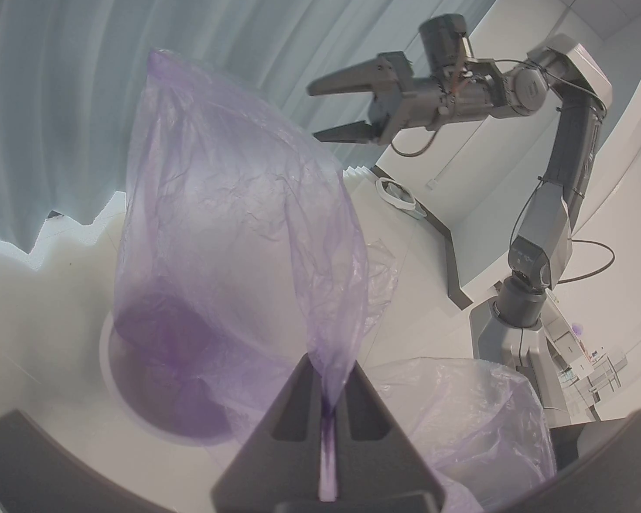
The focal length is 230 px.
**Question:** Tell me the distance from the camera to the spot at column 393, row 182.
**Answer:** ~199 cm.

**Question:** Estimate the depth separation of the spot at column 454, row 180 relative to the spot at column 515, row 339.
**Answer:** ~152 cm.

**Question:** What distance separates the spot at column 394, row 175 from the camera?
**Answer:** ~205 cm.

